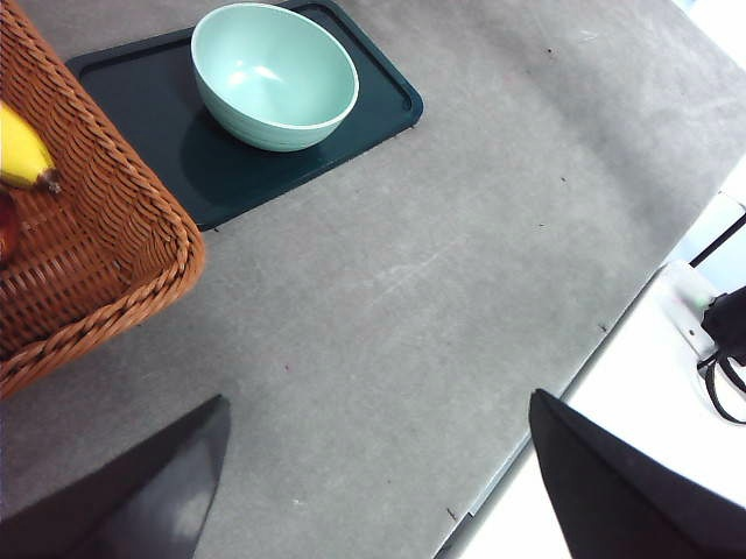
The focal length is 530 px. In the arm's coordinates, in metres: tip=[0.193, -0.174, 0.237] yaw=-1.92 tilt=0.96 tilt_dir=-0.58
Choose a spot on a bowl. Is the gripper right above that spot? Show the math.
Bowl: pixel (278, 84)
Going straight down, the gripper lands at: (268, 531)
Error right in the picture ≈ -0.032 m
Error up in the picture ≈ 0.335 m
Picture right, in the arm's axes = (cos(yaw), sin(yaw)) = (cos(-1.92), sin(-1.92)) = (-0.342, -0.940)
Picture up, in the arm's axes = (-sin(yaw), cos(yaw)) = (0.940, -0.342)
Move = error right × picture right + error up × picture up = -0.032 × (-0.342, -0.940) + 0.335 × (0.940, -0.342) = (0.326, -0.084) m
Target = tip + move = (0.193, -0.174) + (0.326, -0.084) = (0.519, -0.258) m
Length of the move = √(0.326² + (-0.084)²) = 0.337 m
Lined up (within 0.02 m)? 0.337 ≥ 0.02, so no
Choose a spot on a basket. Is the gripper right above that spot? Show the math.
Basket: pixel (110, 250)
Going straight down, the gripper lands at: (268, 531)
Error right in the picture ≈ -0.115 m
Error up in the picture ≈ 0.150 m
Picture right, in the arm's axes = (cos(yaw), sin(yaw)) = (cos(-1.92), sin(-1.92)) = (-0.342, -0.940)
Picture up, in the arm's axes = (-sin(yaw), cos(yaw)) = (0.940, -0.342)
Move = error right × picture right + error up × picture up = -0.115 × (-0.342, -0.940) + 0.150 × (0.940, -0.342) = (0.180, 0.057) m
Target = tip + move = (0.193, -0.174) + (0.180, 0.057) = (0.373, -0.117) m
Length of the move = √(0.180² + 0.057²) = 0.189 m
Lined up (within 0.02 m)? 0.189 ≥ 0.02, so no
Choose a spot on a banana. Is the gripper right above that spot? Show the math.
Banana: pixel (27, 165)
Going straight down, the gripper lands at: (268, 531)
Error right in the picture ≈ -0.159 m
Error up in the picture ≈ 0.172 m
Picture right, in the arm's axes = (cos(yaw), sin(yaw)) = (cos(-1.92), sin(-1.92)) = (-0.342, -0.940)
Picture up, in the arm's axes = (-sin(yaw), cos(yaw)) = (0.940, -0.342)
Move = error right × picture right + error up × picture up = -0.159 × (-0.342, -0.940) + 0.172 × (0.940, -0.342) = (0.216, 0.091) m
Target = tip + move = (0.193, -0.174) + (0.216, 0.091) = (0.409, -0.083) m
Length of the move = √(0.216² + 0.091²) = 0.234 m
Lined up (within 0.02 m)? 0.234 ≥ 0.02, so no
